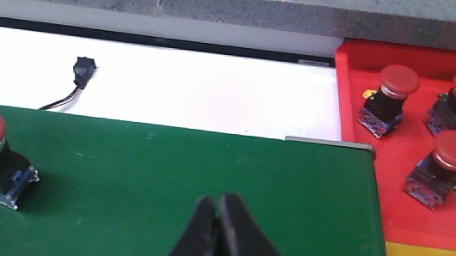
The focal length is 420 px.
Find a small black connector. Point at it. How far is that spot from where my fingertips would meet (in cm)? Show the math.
Where the fingertips would meet: pixel (225, 230), depth ≈ 11.7 cm
Small black connector: pixel (84, 67), depth ≈ 49.1 cm
Ahead = object depth − fingertip depth = 49.1 − 11.7 = 37.4 cm
Right of the fingertips ≈ -15.3 cm
Down from the fingertips ≈ -8.6 cm
Distance = √(ahead² + right² + down²) = √(37.4² + (-15.3)² + (-8.6)²) = 41.3 cm
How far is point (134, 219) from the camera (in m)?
0.317
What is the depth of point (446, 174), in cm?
37.1
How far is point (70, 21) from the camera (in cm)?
53.7
